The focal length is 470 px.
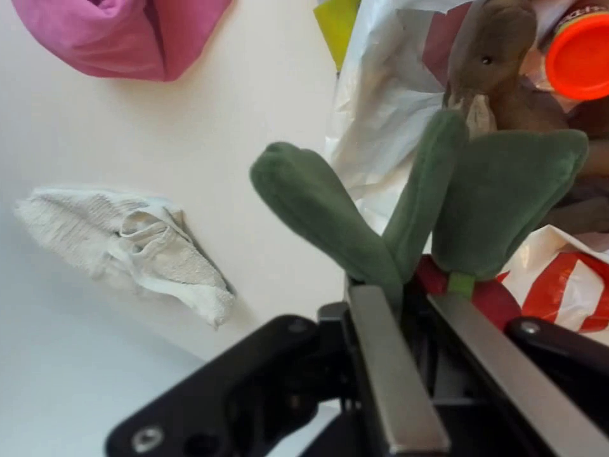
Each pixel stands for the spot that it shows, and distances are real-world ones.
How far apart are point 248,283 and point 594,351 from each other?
53.6 cm

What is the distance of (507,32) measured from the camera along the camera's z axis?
294 millimetres

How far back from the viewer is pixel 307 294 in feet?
1.963

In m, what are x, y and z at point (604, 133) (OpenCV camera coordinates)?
(0.218, -0.069, 0.343)

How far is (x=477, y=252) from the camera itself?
5.49 inches

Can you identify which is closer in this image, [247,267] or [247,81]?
[247,81]

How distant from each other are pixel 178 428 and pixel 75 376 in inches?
34.79

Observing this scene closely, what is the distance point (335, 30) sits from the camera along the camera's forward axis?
33.2 centimetres

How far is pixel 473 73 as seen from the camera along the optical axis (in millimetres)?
311

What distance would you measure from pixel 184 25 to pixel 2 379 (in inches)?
29.77

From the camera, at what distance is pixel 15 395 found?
0.804 meters

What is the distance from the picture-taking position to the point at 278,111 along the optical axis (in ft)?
1.435

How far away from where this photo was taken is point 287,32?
0.384 m

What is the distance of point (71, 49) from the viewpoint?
37.3 cm

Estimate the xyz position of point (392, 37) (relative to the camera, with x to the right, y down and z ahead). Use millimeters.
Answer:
(57, -124, 304)

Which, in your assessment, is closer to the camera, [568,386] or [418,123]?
[568,386]

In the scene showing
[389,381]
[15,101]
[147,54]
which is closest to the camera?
[389,381]

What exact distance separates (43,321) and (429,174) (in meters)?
0.984

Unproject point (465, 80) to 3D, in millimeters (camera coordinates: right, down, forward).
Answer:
(108, -99, 315)

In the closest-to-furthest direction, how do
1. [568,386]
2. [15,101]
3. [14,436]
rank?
[568,386], [15,101], [14,436]

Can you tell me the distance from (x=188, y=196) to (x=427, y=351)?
45.7cm

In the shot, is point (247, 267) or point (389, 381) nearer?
point (389, 381)

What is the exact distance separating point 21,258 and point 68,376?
0.360 metres
